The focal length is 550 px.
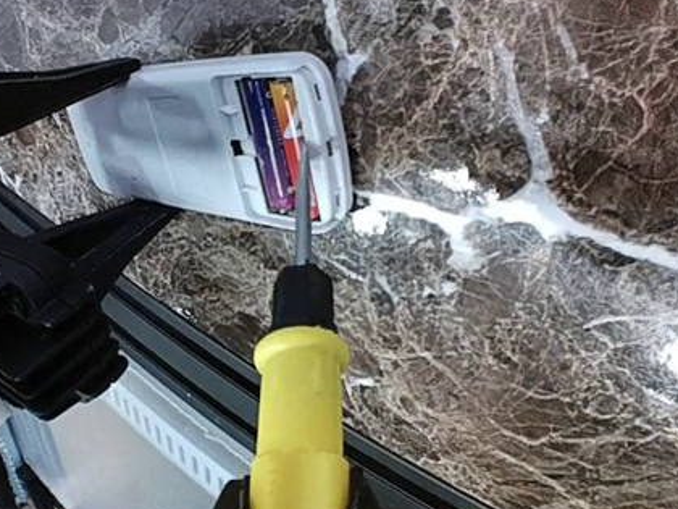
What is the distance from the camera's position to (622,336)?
0.135 meters

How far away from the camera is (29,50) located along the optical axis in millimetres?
259

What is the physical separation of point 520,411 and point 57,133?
0.261m

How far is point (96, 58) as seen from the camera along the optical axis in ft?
0.731

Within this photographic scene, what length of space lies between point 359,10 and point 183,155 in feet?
0.256

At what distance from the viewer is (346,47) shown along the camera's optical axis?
0.151 metres

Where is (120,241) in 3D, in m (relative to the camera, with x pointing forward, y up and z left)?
(0.191, 0.004, 0.080)

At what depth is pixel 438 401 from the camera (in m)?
0.182

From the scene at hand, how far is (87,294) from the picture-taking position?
3.85 inches

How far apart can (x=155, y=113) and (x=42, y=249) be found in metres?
0.091

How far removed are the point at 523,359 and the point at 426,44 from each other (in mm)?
93

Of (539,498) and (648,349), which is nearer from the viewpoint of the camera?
(648,349)

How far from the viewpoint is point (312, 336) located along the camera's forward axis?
0.103m

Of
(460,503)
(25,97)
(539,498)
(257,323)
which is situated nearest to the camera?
(25,97)

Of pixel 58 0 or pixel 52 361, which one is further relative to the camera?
pixel 58 0

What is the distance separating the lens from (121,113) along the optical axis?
185 millimetres

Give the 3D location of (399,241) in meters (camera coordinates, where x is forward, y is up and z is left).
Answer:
(0.166, 0.004, -0.018)

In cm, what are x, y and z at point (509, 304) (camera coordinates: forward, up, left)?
(15.2, -1.4, -4.8)

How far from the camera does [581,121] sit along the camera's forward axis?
122 millimetres

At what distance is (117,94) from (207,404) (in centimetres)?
16.5

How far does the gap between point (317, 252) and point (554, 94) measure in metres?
0.096

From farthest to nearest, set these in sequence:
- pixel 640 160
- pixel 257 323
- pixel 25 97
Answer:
pixel 257 323, pixel 25 97, pixel 640 160

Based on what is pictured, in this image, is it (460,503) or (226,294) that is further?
(226,294)
